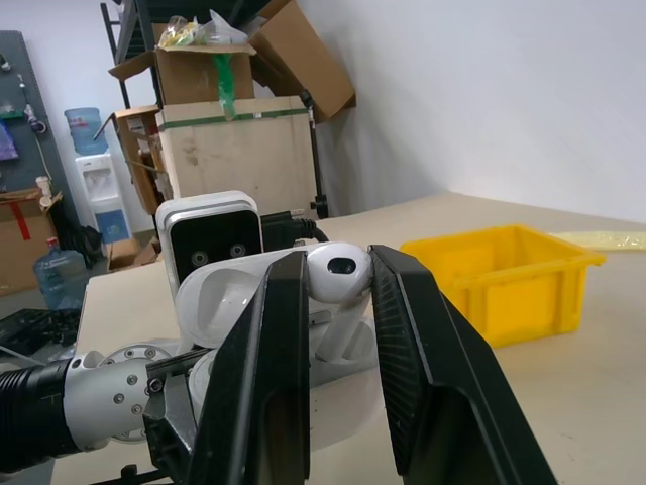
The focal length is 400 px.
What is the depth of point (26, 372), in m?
0.235
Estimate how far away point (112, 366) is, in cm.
23.4
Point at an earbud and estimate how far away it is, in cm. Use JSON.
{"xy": [339, 267], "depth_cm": 9.7}
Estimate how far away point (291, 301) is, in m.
0.072
